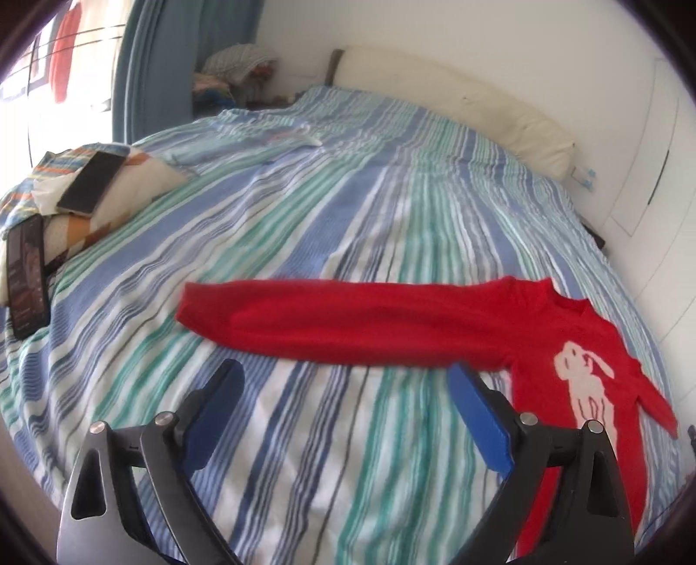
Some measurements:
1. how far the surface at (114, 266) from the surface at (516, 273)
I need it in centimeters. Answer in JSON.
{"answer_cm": 57.7}
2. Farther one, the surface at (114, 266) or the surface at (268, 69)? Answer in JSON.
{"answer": "surface at (268, 69)"}
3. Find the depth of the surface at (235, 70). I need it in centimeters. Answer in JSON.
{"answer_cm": 121.5}
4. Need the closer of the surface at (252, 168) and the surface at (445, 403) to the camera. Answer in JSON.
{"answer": "surface at (445, 403)"}
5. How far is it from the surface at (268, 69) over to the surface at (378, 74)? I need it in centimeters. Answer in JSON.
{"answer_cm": 82.5}
